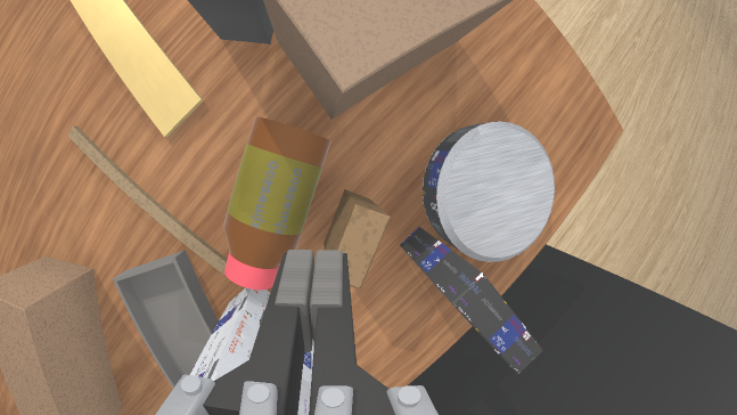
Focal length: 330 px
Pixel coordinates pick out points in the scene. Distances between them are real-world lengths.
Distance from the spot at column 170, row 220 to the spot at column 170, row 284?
4.6 centimetres
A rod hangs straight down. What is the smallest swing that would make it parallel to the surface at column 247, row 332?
0 degrees
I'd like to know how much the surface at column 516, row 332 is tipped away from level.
0 degrees
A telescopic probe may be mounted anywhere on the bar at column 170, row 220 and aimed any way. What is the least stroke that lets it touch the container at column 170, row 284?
0.6 centimetres
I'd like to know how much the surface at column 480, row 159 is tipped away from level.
0 degrees
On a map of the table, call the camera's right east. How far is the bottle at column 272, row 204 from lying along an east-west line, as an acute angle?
71 degrees
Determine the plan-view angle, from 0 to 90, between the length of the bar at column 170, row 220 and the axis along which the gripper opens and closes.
38 degrees
